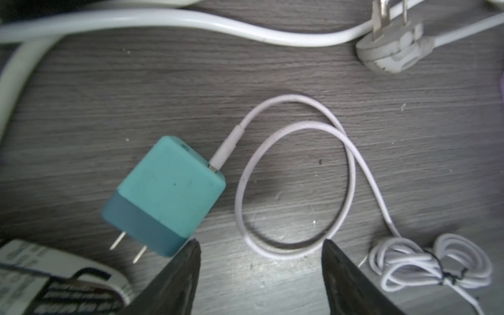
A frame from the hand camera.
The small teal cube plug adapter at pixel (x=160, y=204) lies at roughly 3.0 in from the camera.
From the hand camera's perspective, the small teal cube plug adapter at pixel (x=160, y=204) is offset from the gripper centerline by 1.3 in up.
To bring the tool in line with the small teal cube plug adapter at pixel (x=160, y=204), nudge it left.
